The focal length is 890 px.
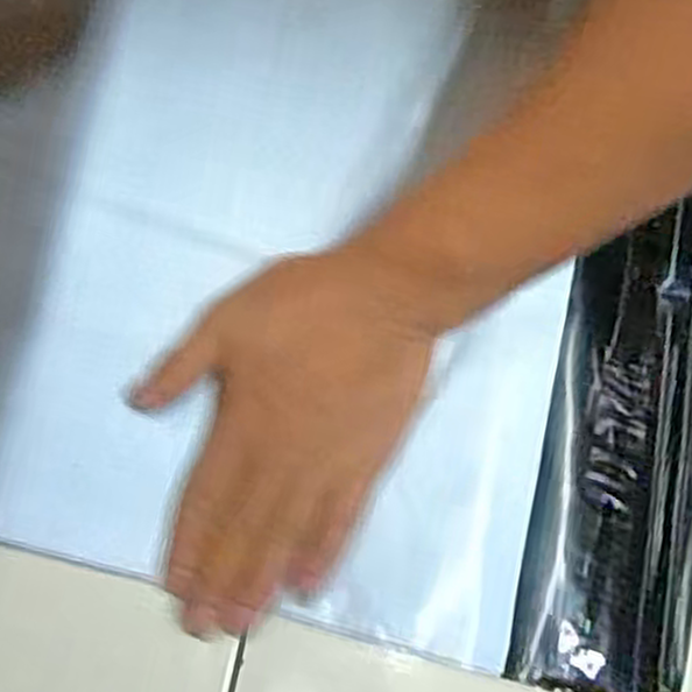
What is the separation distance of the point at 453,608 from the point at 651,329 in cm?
14.4

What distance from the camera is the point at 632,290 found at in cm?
40.4

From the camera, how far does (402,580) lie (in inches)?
15.36

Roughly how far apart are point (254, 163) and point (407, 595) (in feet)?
0.671

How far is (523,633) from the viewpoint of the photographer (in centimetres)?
38.9

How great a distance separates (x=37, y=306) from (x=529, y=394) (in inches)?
8.87

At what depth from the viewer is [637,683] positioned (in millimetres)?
385

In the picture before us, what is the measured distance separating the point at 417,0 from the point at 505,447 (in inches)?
8.28

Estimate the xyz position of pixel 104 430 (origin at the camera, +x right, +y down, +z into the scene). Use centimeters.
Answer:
(-11.1, 3.8, 39.8)

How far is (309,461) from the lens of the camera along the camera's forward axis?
382 mm

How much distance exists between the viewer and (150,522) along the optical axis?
392 mm

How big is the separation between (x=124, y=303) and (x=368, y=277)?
4.88 inches

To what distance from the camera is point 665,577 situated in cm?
39.2

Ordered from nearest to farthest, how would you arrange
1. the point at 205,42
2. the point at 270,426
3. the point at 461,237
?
the point at 461,237, the point at 270,426, the point at 205,42

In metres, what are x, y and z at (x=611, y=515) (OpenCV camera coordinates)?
(0.107, 0.069, 0.399)

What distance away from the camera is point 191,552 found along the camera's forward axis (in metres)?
0.386

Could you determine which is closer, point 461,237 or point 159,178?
point 461,237

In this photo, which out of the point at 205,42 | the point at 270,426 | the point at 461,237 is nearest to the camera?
the point at 461,237

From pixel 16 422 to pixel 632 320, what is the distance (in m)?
0.273

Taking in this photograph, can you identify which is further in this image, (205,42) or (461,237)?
(205,42)

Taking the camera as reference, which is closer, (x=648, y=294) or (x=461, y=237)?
(x=461, y=237)

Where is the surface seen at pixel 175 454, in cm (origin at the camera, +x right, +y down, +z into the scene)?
(-7.8, 4.9, 39.9)

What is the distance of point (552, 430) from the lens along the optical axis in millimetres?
402
